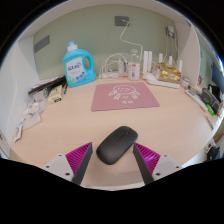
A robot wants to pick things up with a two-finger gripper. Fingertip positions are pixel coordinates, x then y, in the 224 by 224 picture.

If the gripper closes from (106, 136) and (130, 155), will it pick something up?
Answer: Yes

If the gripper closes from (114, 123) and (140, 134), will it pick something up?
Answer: No

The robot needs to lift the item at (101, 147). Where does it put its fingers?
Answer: [[98, 142], [128, 158]]

